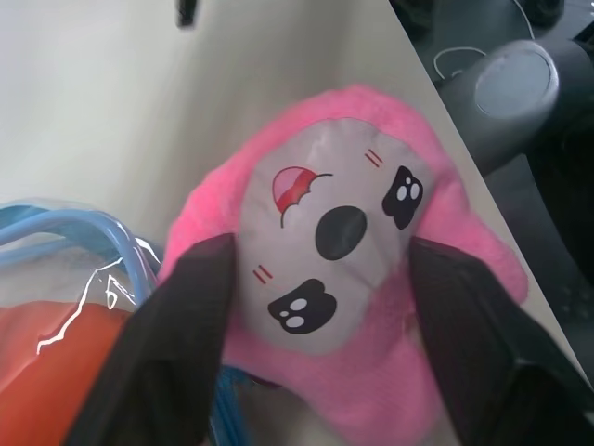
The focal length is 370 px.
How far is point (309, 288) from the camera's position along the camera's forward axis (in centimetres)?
8.8

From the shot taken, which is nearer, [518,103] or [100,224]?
[100,224]

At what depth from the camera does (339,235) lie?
0.292 ft

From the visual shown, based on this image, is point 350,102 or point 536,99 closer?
point 350,102

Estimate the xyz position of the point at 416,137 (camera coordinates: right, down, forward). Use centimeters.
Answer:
(3.3, -2.4, 10.2)

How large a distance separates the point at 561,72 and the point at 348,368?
0.323 m

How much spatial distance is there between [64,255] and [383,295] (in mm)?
118

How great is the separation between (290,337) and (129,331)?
0.038 meters

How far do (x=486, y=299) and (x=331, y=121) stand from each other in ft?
0.189

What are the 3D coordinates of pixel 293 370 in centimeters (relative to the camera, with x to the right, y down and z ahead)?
(-0.1, 3.7, 9.3)

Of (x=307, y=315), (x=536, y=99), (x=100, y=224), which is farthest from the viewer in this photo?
(x=536, y=99)

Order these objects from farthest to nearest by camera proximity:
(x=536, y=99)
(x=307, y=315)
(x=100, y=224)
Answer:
(x=536, y=99)
(x=100, y=224)
(x=307, y=315)

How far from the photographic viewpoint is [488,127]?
0.328m

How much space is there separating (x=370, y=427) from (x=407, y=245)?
0.047m

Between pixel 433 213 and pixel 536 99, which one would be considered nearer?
pixel 433 213

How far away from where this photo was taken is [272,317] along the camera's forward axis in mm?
90

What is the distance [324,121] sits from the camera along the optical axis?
0.098m

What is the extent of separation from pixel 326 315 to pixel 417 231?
3.5 cm

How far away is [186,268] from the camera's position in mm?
79

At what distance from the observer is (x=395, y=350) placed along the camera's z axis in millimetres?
93

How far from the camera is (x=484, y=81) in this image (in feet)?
1.089

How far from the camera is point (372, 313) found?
0.091 m

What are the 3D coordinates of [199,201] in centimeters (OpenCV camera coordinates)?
(-2.8, -0.7, 10.5)
